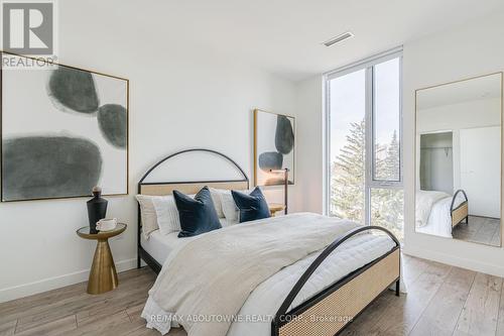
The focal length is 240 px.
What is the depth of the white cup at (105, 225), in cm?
222.3
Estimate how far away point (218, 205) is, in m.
2.945
